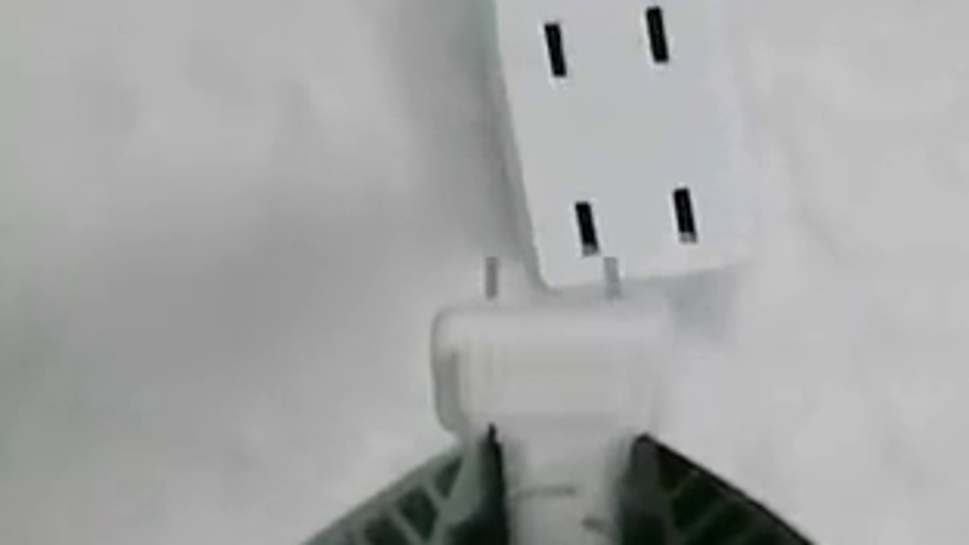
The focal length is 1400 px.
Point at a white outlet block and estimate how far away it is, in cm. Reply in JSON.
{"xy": [617, 109], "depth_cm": 17.4}
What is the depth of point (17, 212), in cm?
19.1
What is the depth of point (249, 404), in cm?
20.2
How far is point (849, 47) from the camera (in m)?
0.179
